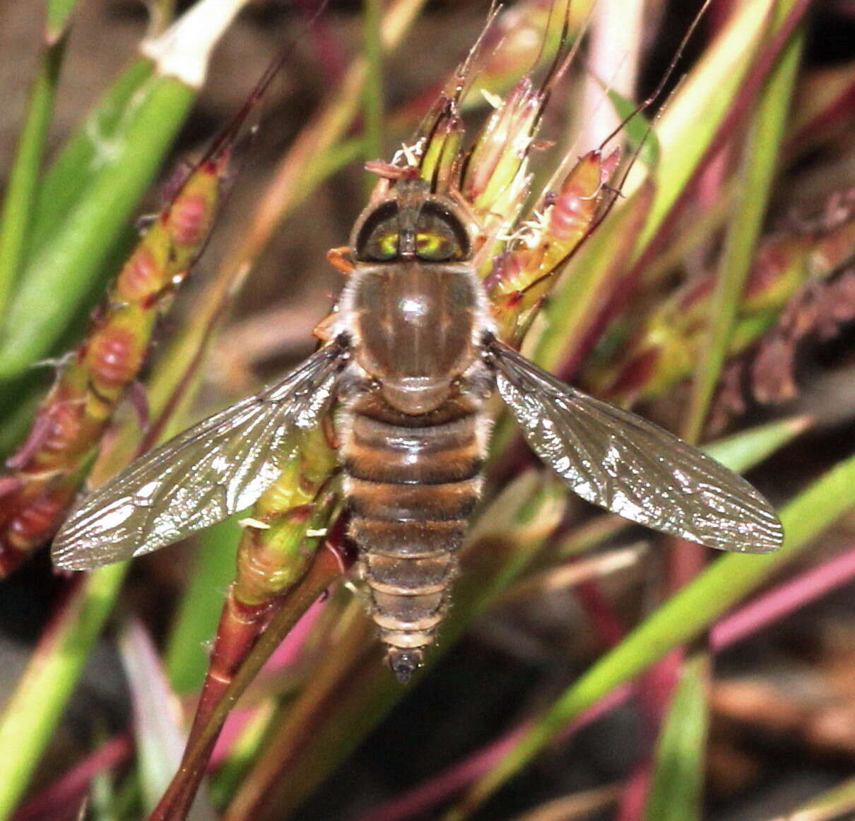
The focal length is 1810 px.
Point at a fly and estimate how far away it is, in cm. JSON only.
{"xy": [412, 435], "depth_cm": 5.4}
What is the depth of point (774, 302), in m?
0.068
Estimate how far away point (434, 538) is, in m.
0.053
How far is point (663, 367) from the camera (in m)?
0.067
